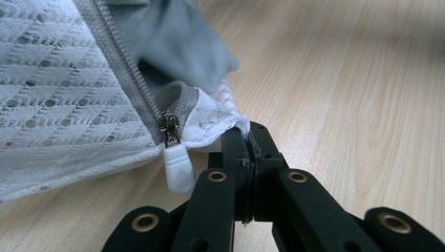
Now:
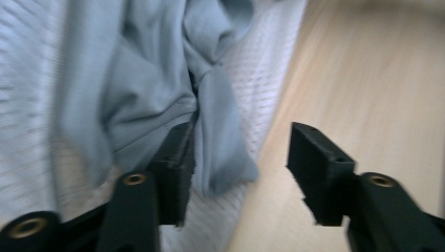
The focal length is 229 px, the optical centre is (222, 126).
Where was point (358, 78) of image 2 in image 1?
[367, 51]
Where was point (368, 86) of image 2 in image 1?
[378, 60]
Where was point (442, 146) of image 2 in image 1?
out of view
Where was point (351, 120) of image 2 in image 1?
[363, 91]
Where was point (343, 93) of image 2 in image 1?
[354, 64]
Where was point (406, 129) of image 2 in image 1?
[415, 105]
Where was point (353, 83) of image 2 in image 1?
[363, 55]
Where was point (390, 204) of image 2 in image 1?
on the gripper
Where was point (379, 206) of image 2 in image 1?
on the gripper
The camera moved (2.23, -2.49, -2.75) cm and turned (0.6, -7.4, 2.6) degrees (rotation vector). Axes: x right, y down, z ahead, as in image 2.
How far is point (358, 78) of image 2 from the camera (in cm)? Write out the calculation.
Match in image 1: (367, 51)
Lens distortion: small
Corrected for the turn = (367, 51) rotated by (-0.6, 7.4, -2.6) degrees = (408, 39)
Shift in x = 408 − 358 = 50 px
Pixels from centre = 408 − 222 = 186 px
Depth = (focal length × move right − pixels from centre × move ahead) ÷ shift = (229 × 2.23 − 186 × (-2.75)) ÷ 50 = (510.67 − (-511.5)) ÷ 50 = 1022.17 ÷ 50 = 20.4 cm
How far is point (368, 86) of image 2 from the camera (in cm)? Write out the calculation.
Match in image 1: (378, 60)
Lens distortion: small
Corrected for the turn = (378, 60) rotated by (-0.6, 7.4, -2.6) degrees = (422, 47)
Shift in x = 422 − 368 = 54 px
Pixels from centre = 422 − 222 = 200 px
Depth = (focal length × move right − pixels from centre × move ahead) ÷ shift = (229 × 2.23 − 200 × (-2.75)) ÷ 54 = (510.67 − (-550)) ÷ 54 = 1060.67 ÷ 54 = 19.6 cm
